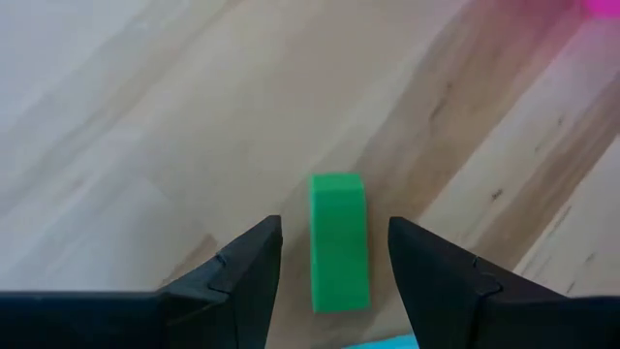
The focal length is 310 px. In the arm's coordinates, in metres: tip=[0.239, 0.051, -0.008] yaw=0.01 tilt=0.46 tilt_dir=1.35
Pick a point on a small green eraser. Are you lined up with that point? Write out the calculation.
Small green eraser: pixel (341, 290)
Spot straight below the gripper: (339, 231)
Error right in the image ≈ 0.001 m
Error up in the image ≈ -0.021 m
Image right, in the arm's axes = (cos(yaw), sin(yaw)) = (cos(0.01), sin(0.01)) = (1.000, 0.010)
Image up, in the arm's axes = (-sin(yaw), cos(yaw)) = (-0.010, 1.000)
Move = error right × image right + error up × image up = 0.001 × (1.000, 0.010) + (-0.021) × (-0.010, 1.000) = (0.001, -0.021) m
Goal = tip + move = (0.239, 0.051) + (0.001, -0.021) = (0.240, 0.030) m
Distance to move = √(0.001² + (-0.021)²) = 0.021 m
Lined up (within 0.02 m)? 0.021 ≥ 0.02, so no
